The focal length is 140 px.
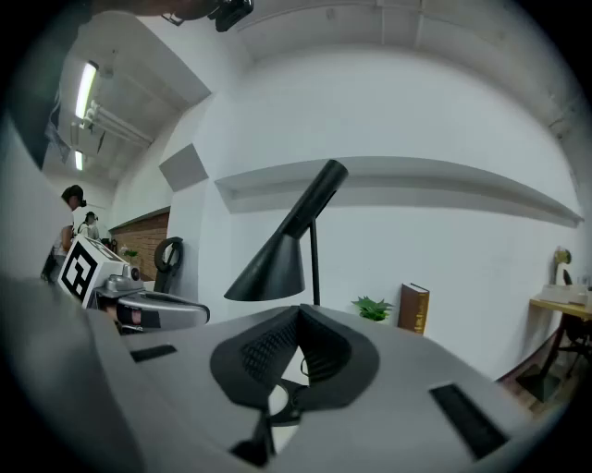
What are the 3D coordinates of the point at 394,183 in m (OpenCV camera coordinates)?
(0.451, -0.242, 0.553)

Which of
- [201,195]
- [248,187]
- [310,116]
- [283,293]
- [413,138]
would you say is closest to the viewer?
[283,293]

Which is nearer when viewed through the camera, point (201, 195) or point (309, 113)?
point (309, 113)

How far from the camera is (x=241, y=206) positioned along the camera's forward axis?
77.4cm

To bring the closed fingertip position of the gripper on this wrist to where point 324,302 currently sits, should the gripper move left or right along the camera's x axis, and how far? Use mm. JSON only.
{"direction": "right", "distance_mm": 123}

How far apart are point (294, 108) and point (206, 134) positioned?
48.6 centimetres

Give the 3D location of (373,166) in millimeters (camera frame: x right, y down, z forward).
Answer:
(318, -288, 511)

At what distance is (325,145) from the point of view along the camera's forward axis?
491 millimetres

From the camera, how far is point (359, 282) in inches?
21.25

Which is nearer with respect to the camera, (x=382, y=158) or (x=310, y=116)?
(x=382, y=158)

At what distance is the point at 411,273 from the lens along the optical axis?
1.586ft

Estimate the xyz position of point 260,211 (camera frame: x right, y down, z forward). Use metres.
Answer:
(-0.199, -0.130, 0.730)

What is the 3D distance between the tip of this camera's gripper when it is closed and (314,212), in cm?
15.1

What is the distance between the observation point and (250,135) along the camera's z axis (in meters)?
0.61

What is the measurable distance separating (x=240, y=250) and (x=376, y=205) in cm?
72.2

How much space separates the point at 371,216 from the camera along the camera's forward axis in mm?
566

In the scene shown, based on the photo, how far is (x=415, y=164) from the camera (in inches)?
17.37

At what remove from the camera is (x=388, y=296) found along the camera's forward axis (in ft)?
1.63

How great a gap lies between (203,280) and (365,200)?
0.85 meters

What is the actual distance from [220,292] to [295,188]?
2.263ft

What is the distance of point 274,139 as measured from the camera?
0.56 metres

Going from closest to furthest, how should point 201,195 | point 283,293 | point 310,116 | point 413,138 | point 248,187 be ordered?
point 283,293, point 413,138, point 310,116, point 201,195, point 248,187

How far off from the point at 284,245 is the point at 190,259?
654mm

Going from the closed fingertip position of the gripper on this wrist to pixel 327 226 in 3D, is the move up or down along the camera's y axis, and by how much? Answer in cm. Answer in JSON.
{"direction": "up", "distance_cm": 9.1}

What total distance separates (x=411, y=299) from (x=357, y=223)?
37.0cm

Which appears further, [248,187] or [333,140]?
[248,187]

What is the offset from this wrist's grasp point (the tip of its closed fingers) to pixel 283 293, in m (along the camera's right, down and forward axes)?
(-0.013, 0.031, 0.085)
